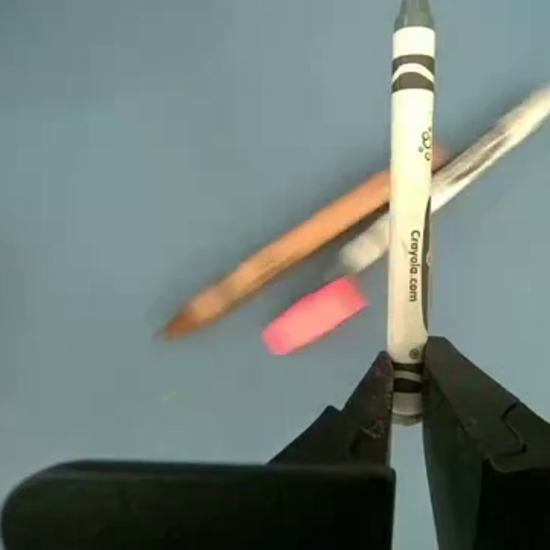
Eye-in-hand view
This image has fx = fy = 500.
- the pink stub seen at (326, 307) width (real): 1.2 cm.
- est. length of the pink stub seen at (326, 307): 3.1 cm.
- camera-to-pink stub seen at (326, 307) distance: 13.4 cm.
